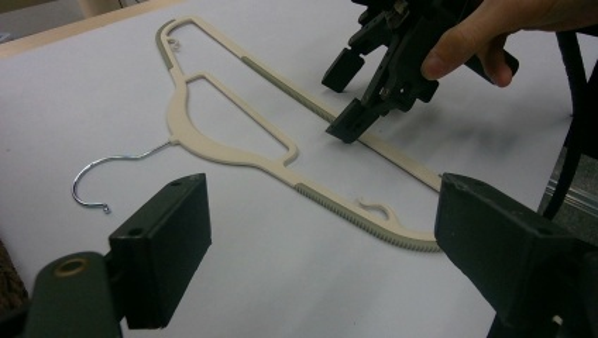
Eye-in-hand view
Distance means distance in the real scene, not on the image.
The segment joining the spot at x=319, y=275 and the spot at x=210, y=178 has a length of 106 mm.
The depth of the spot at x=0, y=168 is 225 mm.
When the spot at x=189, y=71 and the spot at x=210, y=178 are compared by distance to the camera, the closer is the spot at x=210, y=178.
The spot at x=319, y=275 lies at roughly 180 mm from the camera.
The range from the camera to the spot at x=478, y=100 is 309 mm.
